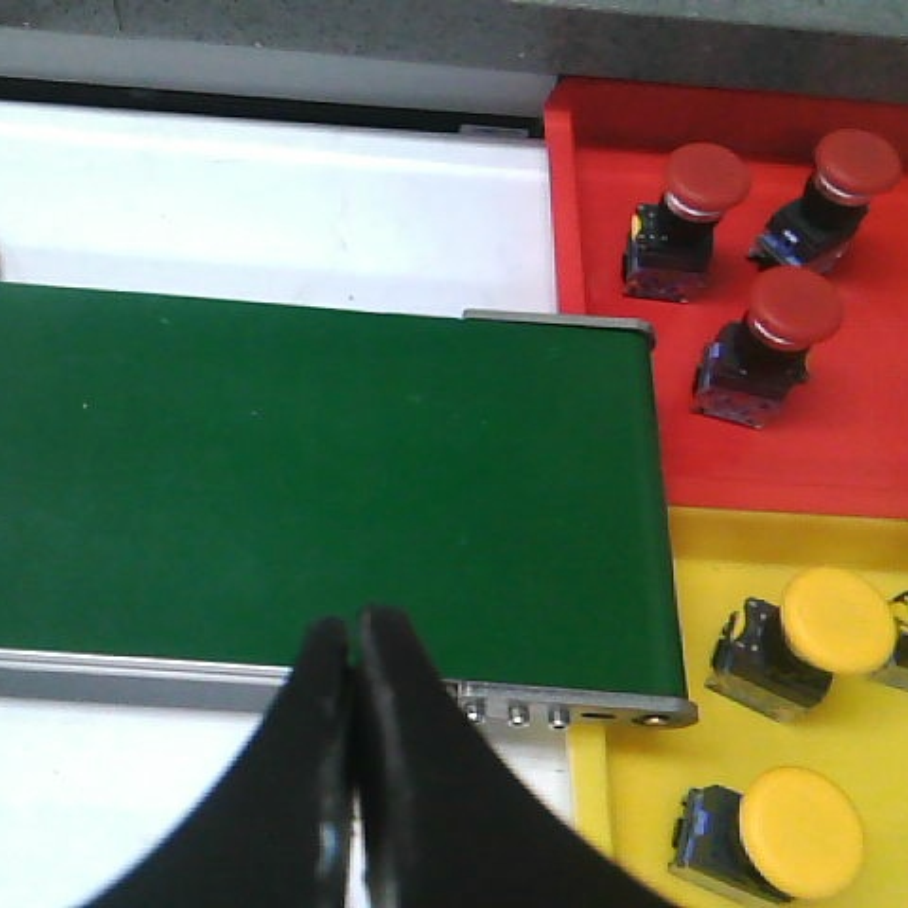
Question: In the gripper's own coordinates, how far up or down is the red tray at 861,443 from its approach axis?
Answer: down by 3.4 in

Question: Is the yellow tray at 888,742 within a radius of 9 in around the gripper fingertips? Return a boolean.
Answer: false

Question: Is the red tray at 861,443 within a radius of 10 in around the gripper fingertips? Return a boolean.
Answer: false

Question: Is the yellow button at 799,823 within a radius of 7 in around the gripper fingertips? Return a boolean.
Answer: false

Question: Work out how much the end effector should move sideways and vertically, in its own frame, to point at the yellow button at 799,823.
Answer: right by 5.2 in; down by 5.4 in

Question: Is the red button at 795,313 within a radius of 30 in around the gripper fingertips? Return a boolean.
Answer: true

